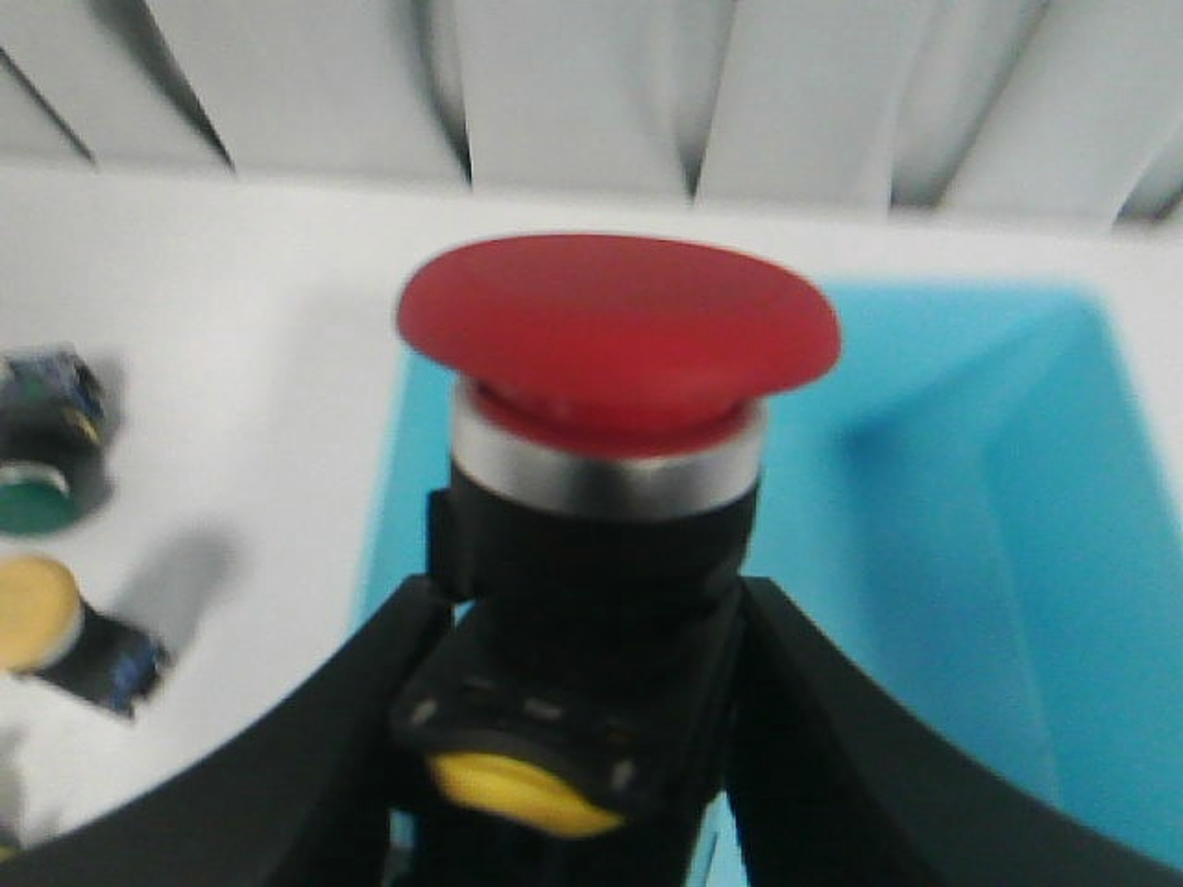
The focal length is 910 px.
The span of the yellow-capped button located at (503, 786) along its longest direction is 0.7 inches.
